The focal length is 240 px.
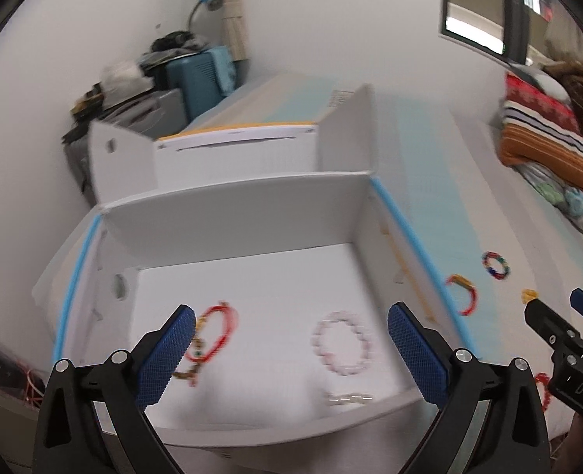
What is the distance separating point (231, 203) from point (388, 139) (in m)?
0.590

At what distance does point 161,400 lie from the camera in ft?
0.619

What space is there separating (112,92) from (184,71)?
0.980ft

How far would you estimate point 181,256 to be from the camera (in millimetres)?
303

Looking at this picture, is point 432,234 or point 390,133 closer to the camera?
point 432,234

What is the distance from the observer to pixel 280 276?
308 millimetres

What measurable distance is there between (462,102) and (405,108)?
0.387 meters

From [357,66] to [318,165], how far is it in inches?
33.59

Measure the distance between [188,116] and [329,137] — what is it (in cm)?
71.5

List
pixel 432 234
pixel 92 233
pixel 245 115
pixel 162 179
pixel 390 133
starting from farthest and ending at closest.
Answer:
1. pixel 245 115
2. pixel 390 133
3. pixel 162 179
4. pixel 432 234
5. pixel 92 233

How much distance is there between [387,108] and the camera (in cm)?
83.0

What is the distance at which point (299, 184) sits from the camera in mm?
260

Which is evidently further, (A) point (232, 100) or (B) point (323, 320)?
(A) point (232, 100)

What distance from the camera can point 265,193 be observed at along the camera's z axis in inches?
10.26

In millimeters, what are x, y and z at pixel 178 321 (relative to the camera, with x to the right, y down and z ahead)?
(-49, 36, 91)

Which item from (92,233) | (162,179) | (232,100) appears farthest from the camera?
(232,100)

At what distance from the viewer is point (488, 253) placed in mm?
330

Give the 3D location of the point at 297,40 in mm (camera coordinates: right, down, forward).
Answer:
(33, -970, 889)

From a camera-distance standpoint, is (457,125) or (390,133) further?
(457,125)

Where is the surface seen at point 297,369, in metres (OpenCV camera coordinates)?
(0.006, 0.139, 0.226)

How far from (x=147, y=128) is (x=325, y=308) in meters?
0.768

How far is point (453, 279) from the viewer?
0.292 metres

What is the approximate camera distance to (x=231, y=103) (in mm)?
823
